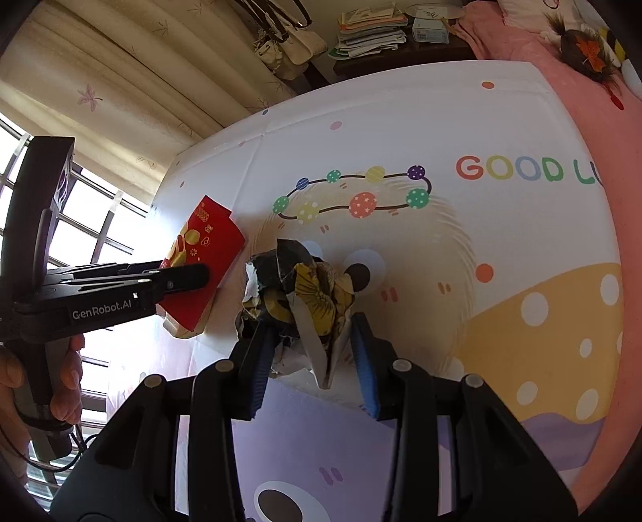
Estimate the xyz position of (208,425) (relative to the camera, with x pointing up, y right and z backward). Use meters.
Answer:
(-0.045, -0.028, -0.048)

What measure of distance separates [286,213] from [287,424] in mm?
157

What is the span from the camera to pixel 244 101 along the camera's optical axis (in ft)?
1.682

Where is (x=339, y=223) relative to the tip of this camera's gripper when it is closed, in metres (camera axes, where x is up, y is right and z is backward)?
(0.056, 0.016, -0.038)

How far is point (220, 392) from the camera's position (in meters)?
0.062

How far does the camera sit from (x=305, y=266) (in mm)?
107

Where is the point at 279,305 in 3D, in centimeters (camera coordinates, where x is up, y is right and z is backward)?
(-2.3, -1.5, -10.3)

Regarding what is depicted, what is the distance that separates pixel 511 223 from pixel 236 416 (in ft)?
0.516

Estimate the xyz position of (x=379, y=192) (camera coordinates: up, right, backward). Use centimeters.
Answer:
(4.0, 4.4, -16.0)

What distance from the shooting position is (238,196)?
249 millimetres

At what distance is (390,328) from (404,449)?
0.278ft

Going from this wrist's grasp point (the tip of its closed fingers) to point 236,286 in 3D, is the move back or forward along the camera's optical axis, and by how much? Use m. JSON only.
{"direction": "forward", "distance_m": 0.068}

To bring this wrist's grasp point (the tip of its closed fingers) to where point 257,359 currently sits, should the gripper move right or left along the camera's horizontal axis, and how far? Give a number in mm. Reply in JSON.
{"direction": "left", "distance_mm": 22}

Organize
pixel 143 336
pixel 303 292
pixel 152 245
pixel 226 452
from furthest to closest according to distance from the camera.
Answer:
pixel 152 245 > pixel 143 336 > pixel 303 292 > pixel 226 452

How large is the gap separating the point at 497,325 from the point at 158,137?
585 mm

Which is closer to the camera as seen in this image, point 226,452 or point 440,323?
point 226,452

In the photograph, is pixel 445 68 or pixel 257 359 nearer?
pixel 257 359

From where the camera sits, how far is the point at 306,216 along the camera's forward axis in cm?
18.6

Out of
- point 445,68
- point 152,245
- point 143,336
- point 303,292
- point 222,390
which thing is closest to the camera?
point 222,390

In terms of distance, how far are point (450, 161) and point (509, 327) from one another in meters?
0.109

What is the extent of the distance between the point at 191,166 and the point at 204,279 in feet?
0.978

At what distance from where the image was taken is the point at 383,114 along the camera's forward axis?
186 mm

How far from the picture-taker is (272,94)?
613mm

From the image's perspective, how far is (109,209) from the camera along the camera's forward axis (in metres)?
0.499

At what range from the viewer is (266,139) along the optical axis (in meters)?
0.266

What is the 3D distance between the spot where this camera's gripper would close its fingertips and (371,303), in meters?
0.033

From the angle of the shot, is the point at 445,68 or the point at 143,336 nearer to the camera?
the point at 445,68
